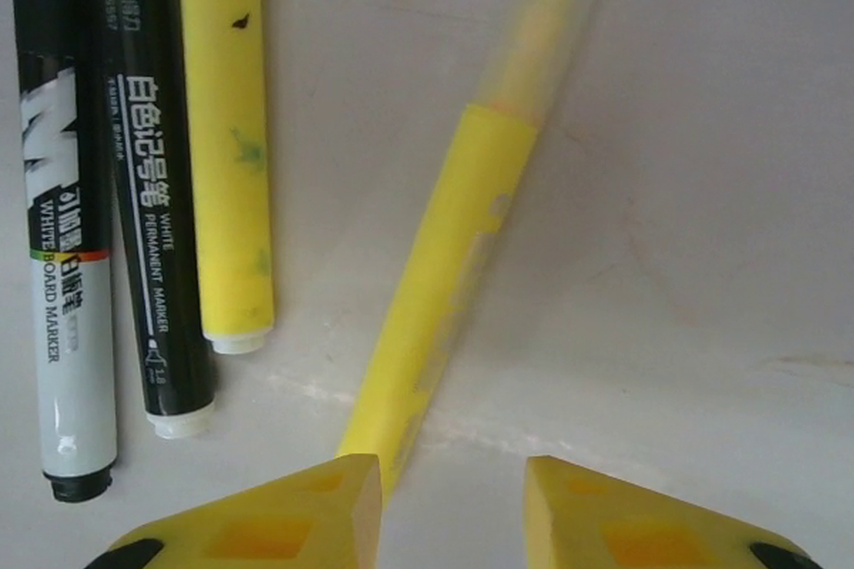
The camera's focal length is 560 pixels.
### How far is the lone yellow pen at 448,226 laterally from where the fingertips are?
Left: 0.001 metres

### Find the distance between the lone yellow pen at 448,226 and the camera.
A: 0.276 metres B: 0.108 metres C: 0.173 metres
B

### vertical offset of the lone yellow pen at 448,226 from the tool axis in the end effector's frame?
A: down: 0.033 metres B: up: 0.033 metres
B

